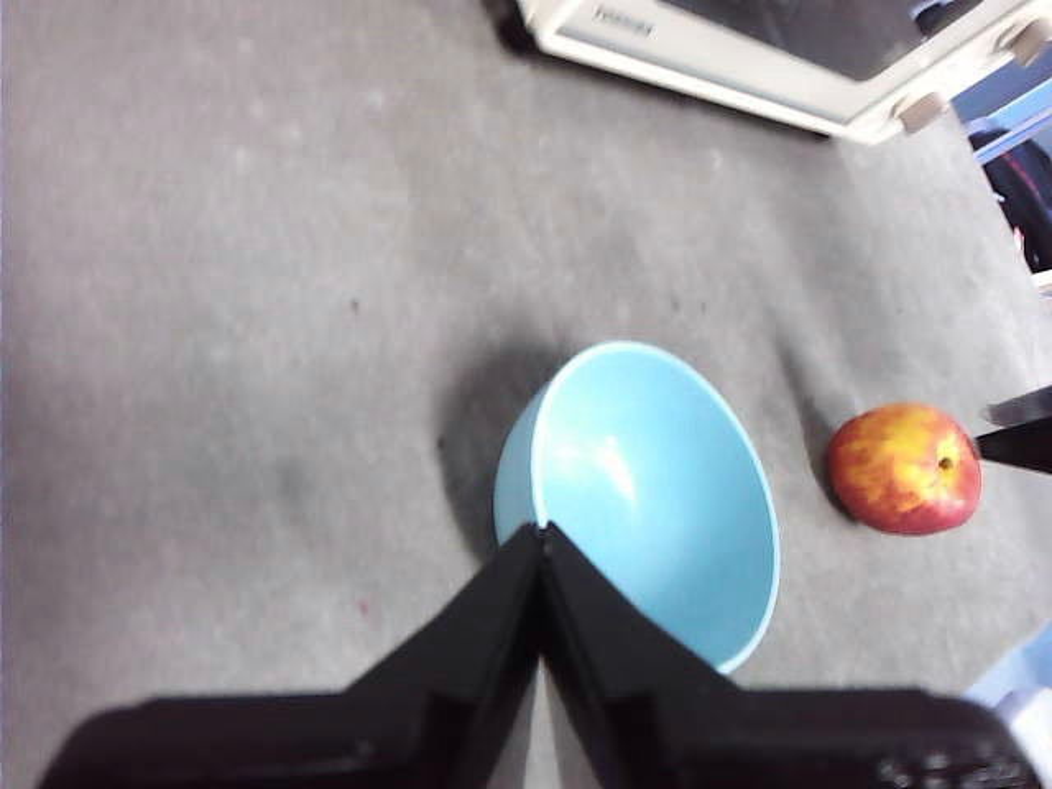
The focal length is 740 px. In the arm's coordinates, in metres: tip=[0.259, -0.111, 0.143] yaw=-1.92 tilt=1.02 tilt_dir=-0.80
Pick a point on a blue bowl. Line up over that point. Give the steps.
Blue bowl: at (630, 452)
Spot straight below the gripper: (278, 683)
Gap right in the image ~ 0.133 m
Gap up in the image ~ 0.105 m
Image right, in the arm's axes = (cos(yaw), sin(yaw)) = (cos(-1.92), sin(-1.92)) = (-0.342, -0.940)
Image up, in the arm's axes = (-sin(yaw), cos(yaw)) = (0.940, -0.342)
Move = gap right * image right + gap up * image up = 0.133 * (-0.342, -0.940) + 0.105 * (0.940, -0.342) = (0.053, -0.161) m
New position = tip + move = (0.259, -0.111) + (0.053, -0.161) = (0.312, -0.272) m
Distance to move = sqrt(0.053**2 + (-0.161)**2) = 0.169 m
Lined up before the move (within 0.02 m)? 0.169 >= 0.02, so no
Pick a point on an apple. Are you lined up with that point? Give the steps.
Apple: at (904, 461)
Spot straight below the gripper: (278, 683)
Gap right in the image ~ 0.299 m
Gap up in the image ~ 0.131 m
Image right, in the arm's axes = (cos(yaw), sin(yaw)) = (cos(-1.92), sin(-1.92)) = (-0.342, -0.940)
Image up, in the arm's axes = (-sin(yaw), cos(yaw)) = (0.940, -0.342)
Move = gap right * image right + gap up * image up = 0.299 * (-0.342, -0.940) + 0.131 * (0.940, -0.342) = (0.021, -0.326) m
New position = tip + move = (0.259, -0.111) + (0.021, -0.326) = (0.280, -0.437) m
Distance to move = sqrt(0.021**2 + (-0.326)**2) = 0.327 m
Lined up (within 0.02 m)? 0.327 >= 0.02, so no
